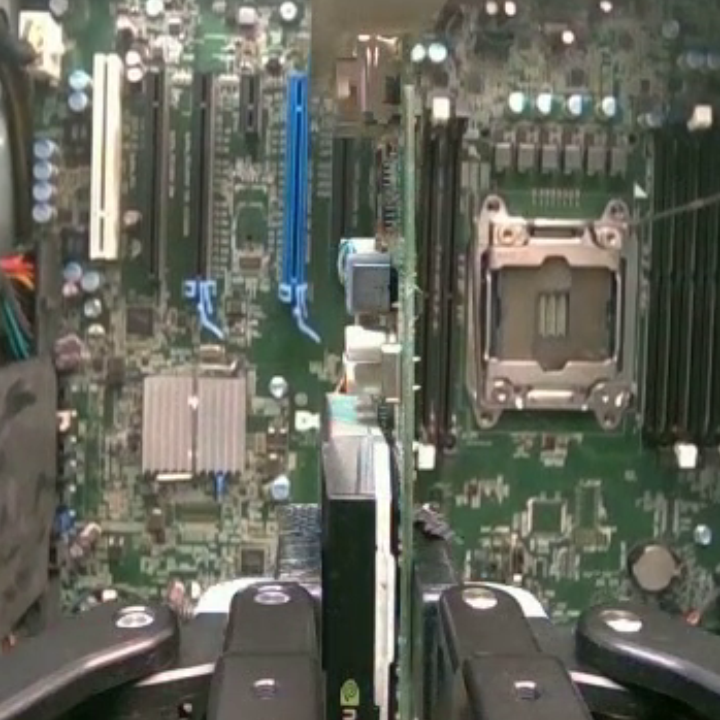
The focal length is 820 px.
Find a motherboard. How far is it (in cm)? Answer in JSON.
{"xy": [522, 236], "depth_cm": 35.9}
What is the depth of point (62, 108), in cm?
35.2
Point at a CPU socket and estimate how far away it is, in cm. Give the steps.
Position in the image: (555, 283)
Edge pixels: (549, 409), (554, 219)
Size in pixels = √((554 − 549)² + (409 − 219)²) = 190 px
Physical size ≈ 8.4 cm
Distance from the camera = focal length × physical size ÷ size in pixels = 820 × 8.4 ÷ 190 = 36.3 cm
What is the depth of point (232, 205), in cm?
35.7
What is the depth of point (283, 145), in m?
0.357
